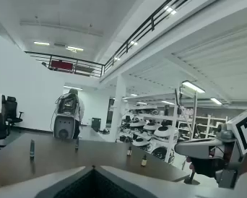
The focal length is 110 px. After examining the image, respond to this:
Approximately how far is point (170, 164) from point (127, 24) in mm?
5306

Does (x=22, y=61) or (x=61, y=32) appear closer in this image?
(x=22, y=61)

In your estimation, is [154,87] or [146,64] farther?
[154,87]

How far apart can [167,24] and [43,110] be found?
4.101 metres

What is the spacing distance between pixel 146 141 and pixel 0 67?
5.215 metres

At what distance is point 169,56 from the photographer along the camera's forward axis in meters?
2.461

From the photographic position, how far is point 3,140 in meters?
1.459

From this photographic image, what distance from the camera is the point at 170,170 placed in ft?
2.198

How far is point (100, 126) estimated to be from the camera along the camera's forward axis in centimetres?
641.0

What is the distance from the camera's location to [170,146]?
1.561 meters

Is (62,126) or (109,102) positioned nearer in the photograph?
(62,126)

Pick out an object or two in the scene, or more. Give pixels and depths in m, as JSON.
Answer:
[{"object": "bottles", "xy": [32, 148], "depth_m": 0.417}]

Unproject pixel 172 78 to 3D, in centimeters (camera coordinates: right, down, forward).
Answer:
(174.0, -74.1, 395.9)

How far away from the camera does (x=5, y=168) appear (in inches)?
9.11

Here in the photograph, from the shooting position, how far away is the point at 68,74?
16.103ft

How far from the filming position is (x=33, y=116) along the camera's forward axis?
286.4 centimetres

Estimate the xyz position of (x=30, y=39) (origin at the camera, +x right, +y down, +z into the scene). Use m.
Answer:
(-6.236, -4.642, 5.644)

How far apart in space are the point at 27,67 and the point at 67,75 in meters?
2.117
